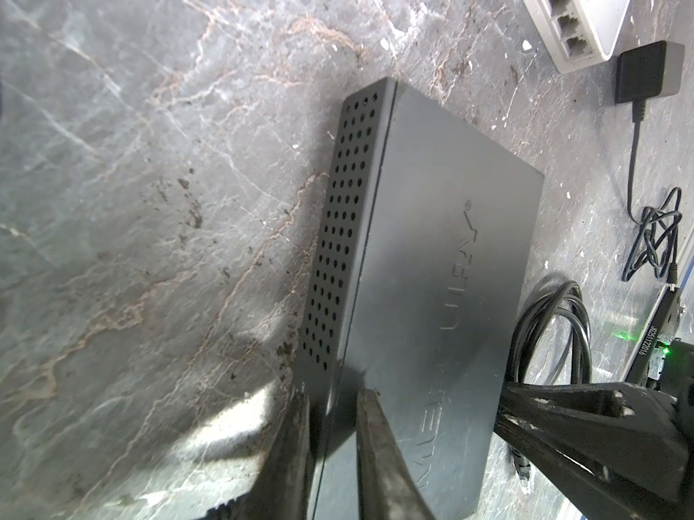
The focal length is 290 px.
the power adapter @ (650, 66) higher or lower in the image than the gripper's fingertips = higher
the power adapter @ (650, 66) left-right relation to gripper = right
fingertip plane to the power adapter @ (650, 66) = 18.1 centimetres
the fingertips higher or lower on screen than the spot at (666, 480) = higher
